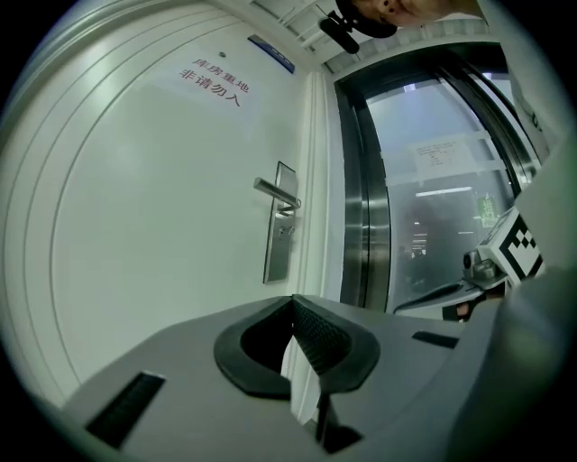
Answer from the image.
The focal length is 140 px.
Q: What distance separates the spot at (237, 154) from the camera? Roughly is fine.
A: 276 mm
Q: How far away does the spot at (297, 355) sit from the point where this was shot? Roughly is fine.
A: 329 mm
Q: Estimate the camera's range to the spot at (392, 240). Roughly is fine.
A: 541 mm
Q: How far are the spot at (322, 327) and the spot at (392, 240) from each other? Roughly is fine.
A: 656 mm
Q: which one is more distant the spot at (172, 249) or the spot at (322, 327)
A: The spot at (172, 249)
Q: how far is the spot at (297, 355) from the spot at (338, 175) in real life
Roughly is fine.
A: 699 mm
